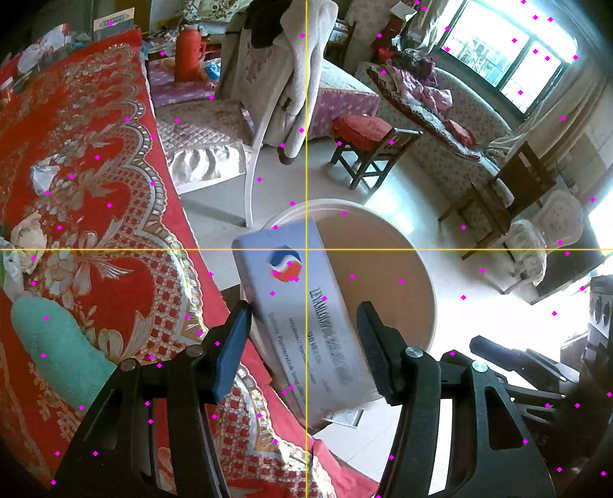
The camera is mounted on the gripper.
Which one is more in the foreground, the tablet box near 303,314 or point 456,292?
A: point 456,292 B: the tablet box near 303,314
B: the tablet box near 303,314

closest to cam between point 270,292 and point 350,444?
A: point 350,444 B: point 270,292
B: point 270,292

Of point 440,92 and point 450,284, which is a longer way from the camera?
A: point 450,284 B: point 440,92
B: point 440,92

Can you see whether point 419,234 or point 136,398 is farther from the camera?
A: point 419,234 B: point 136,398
A: point 419,234

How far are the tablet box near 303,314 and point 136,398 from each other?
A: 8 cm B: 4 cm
A: 8 cm

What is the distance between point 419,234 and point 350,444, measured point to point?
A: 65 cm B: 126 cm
B: 126 cm

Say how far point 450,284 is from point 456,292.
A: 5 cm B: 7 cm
B: 7 cm

